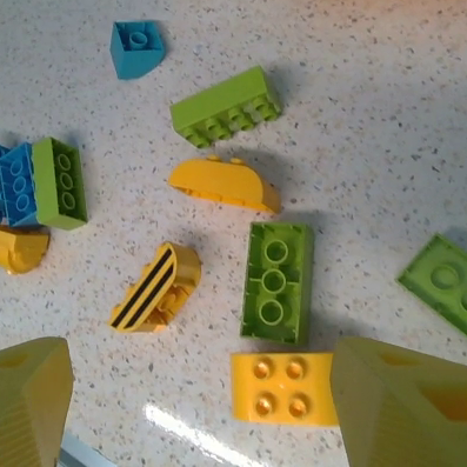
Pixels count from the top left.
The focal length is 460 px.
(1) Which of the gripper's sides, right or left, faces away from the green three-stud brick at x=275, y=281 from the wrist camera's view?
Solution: left
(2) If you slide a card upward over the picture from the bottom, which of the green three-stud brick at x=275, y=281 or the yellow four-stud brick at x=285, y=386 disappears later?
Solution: the green three-stud brick
